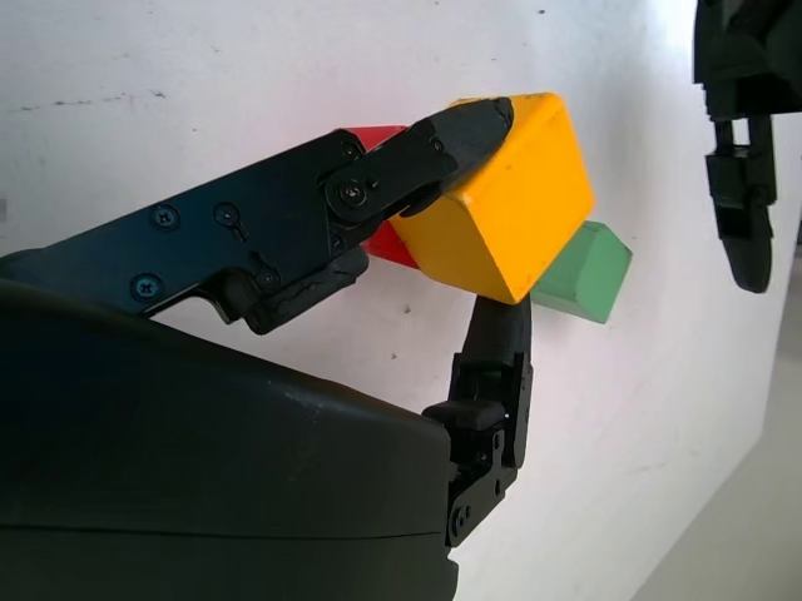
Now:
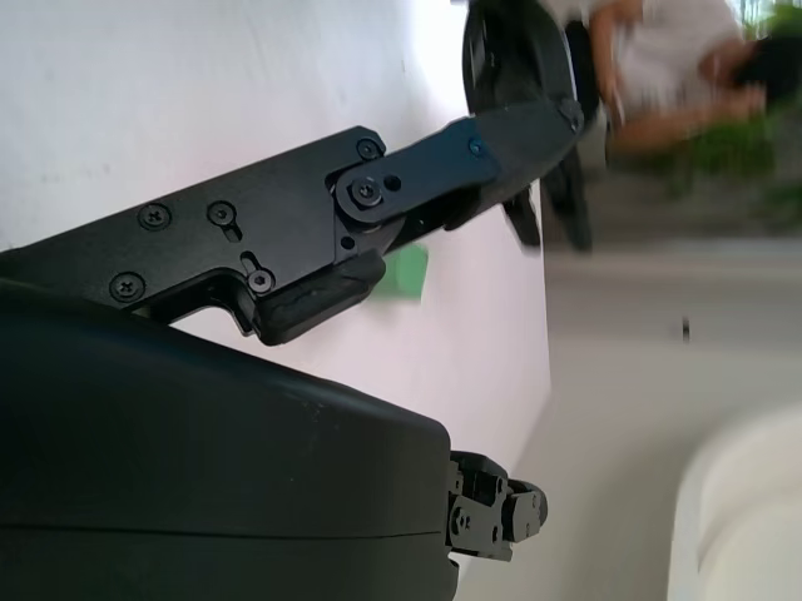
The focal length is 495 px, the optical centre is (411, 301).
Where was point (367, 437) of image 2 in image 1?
on the gripper
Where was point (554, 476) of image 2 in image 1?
[749, 563]
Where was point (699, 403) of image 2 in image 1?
out of view
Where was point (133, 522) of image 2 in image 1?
on the gripper
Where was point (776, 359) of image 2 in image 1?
out of view
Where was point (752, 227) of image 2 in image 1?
out of view
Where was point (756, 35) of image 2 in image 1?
out of view
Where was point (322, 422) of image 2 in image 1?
on the gripper
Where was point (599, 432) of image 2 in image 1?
out of view
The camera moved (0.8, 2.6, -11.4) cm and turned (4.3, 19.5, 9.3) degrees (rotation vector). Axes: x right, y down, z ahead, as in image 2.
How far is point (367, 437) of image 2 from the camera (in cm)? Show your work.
Match in image 1: it moves with the camera, so can't triangulate
Estimated depth ≈ 7.7 cm
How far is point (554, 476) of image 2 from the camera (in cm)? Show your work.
Match in image 1: (749, 563)
Lens distortion: small
Without the rotation = (749, 563) rotated by (-4.3, -19.5, -9.3) degrees = (583, 526)
Disparity in y = 526 - 476 = 50 px
Pixels from centre = 526 - 301 = 225 px
Depth = (focal length × move down - pixels from centre × move ahead) / disparity = (495 × 2.6 - 225 × (-11.4)) / 50 = (1287 - (-2565)) / 50 = 3852 / 50 = 77.0 cm
